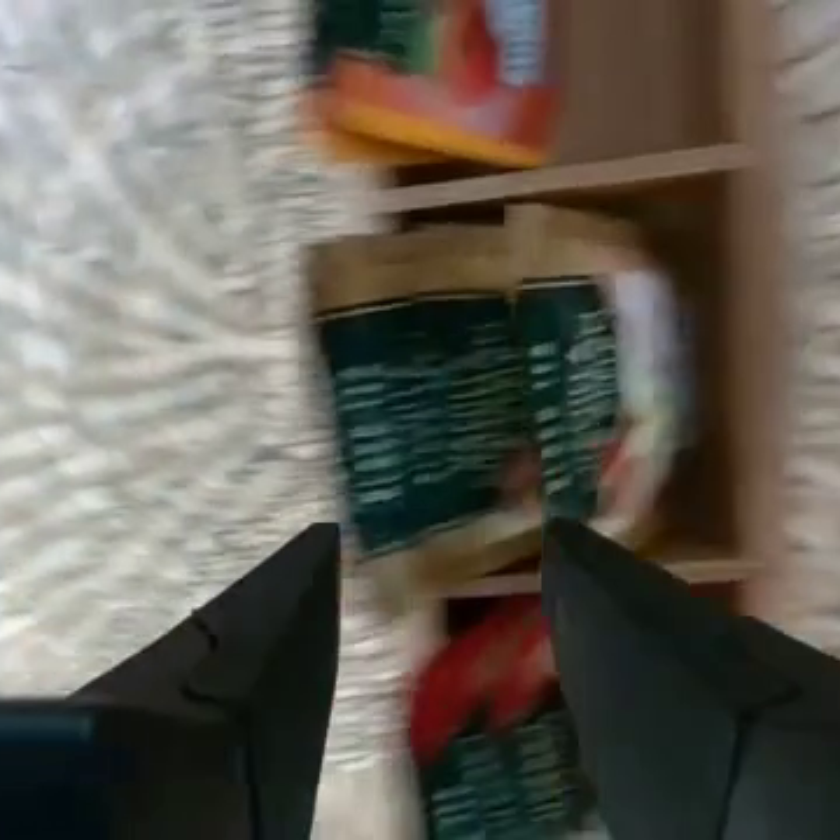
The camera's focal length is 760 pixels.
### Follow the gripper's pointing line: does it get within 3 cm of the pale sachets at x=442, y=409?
Yes.

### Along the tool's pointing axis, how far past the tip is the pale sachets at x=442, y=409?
3.3 cm.

